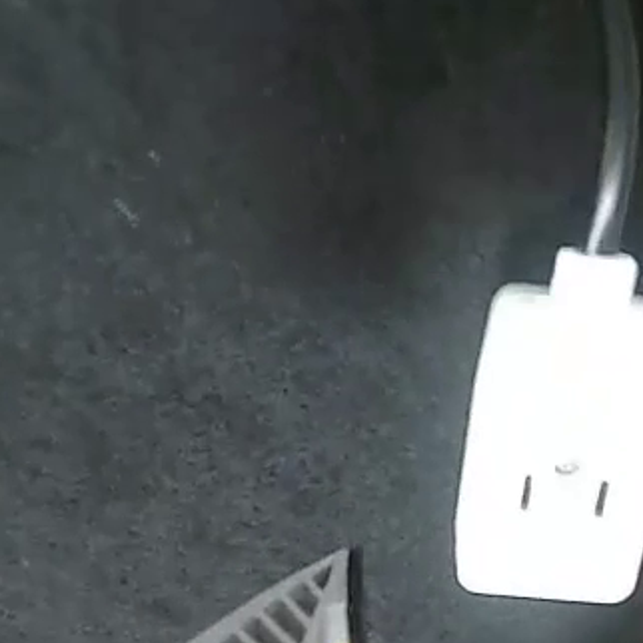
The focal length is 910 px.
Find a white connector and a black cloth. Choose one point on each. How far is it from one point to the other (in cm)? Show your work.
White connector: pixel (576, 388), depth ≈ 14.0 cm
Black cloth: pixel (154, 242), depth ≈ 14.7 cm
Offset in the image plane ≈ 7.1 cm
Depth offset = 14.7 − 14.0 = 0.7 cm
Straight-line distance = √(offset in the image plane² + depth offset²) = √(7.1² + 0.7²) = 7.1 cm
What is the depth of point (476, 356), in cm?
15.4
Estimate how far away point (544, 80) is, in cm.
13.5
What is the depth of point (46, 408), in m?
0.160
